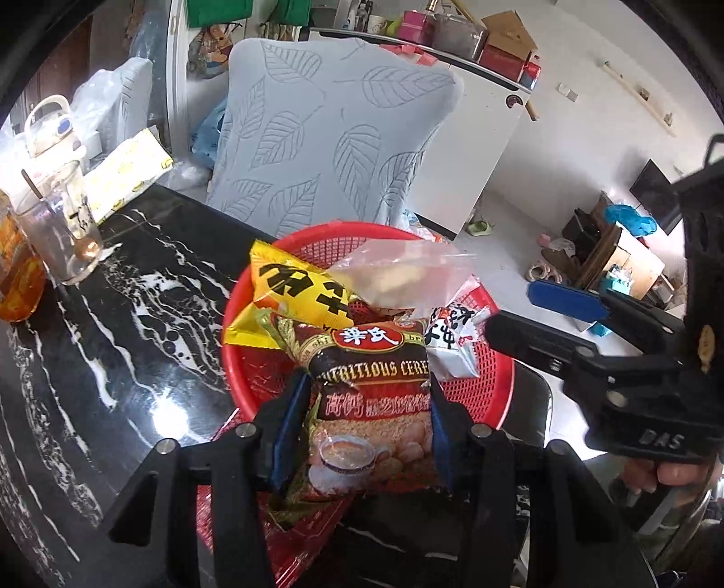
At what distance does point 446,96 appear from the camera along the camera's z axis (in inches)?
12.01

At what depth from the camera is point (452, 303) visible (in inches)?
6.71

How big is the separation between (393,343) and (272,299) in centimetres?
6.7

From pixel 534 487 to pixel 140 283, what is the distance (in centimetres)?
29.7

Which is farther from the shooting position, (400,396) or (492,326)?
(492,326)

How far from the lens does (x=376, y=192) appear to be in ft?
1.39

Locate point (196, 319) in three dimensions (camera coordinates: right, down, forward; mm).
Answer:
(-129, 10, 191)

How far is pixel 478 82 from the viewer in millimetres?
860

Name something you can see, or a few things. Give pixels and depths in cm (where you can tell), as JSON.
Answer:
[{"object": "grey leaf-pattern cover", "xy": [335, 136], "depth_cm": 39.4}, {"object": "brown-and-red cereal packet", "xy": [369, 403], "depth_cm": 8.7}, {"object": "glass cup", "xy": [64, 226]}, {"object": "white fridge", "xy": [480, 154], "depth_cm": 113.5}, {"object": "clear plastic bag", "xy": [398, 272]}, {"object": "red basket", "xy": [493, 394], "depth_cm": 14.9}]

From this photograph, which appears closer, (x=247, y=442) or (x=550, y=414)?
(x=247, y=442)

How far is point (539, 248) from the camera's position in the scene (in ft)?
6.05

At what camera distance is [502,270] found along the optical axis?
1.53 m

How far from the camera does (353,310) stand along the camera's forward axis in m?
0.15

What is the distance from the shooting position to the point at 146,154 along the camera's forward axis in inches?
9.35

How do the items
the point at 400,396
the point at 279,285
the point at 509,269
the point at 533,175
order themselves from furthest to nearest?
the point at 533,175 > the point at 509,269 > the point at 279,285 > the point at 400,396

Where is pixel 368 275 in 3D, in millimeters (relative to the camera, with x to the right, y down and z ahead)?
(5, -18, 163)

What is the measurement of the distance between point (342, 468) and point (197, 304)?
0.605ft

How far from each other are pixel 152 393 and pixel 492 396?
226 mm
